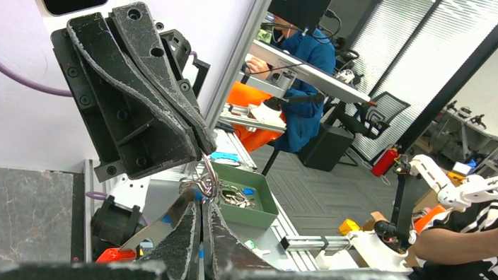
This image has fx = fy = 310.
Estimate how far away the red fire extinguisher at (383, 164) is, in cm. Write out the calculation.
Physical size ≈ 42.0 cm
Edge pixels: (375, 175), (397, 146)
Size in the image = √((397 - 375)² + (175 - 146)²) = 36 px
Depth = focal length · physical size / size in the image = 310 · 42.0 / 36 = 361.7 cm
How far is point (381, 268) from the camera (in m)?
0.85
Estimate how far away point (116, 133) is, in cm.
18.3
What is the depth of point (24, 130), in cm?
70.6
